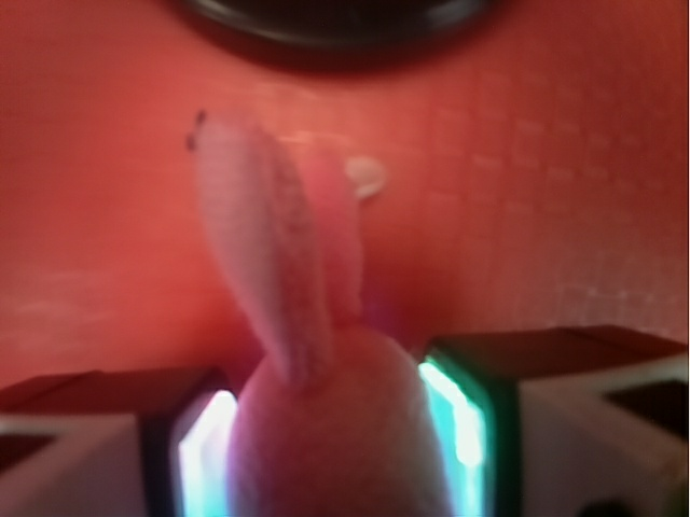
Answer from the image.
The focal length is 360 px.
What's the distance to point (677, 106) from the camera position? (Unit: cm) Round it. 10 cm.
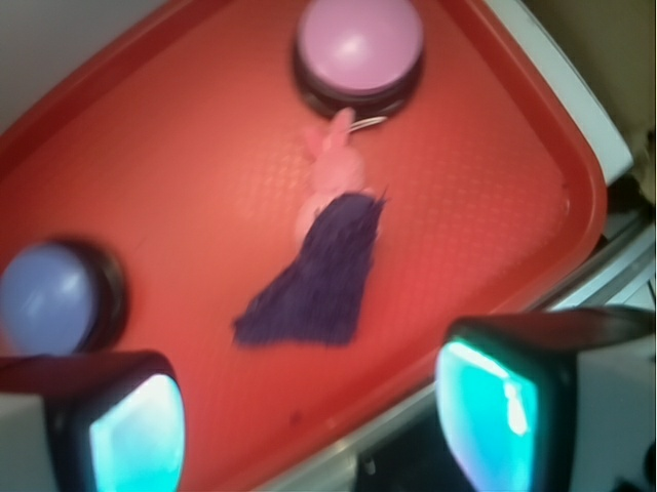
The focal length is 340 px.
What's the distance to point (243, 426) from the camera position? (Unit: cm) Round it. 23 cm.
